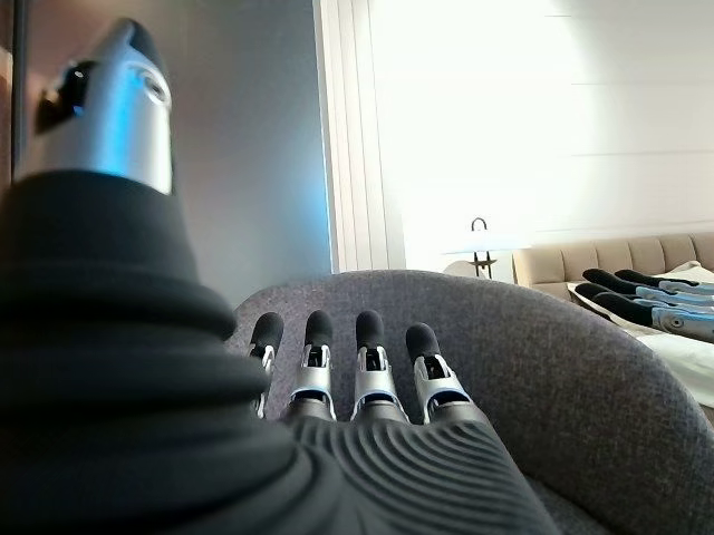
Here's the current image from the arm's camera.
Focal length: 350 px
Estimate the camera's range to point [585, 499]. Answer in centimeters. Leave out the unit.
51.9
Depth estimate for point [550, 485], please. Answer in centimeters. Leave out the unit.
56.9
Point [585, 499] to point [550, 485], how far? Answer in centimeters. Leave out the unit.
5.5
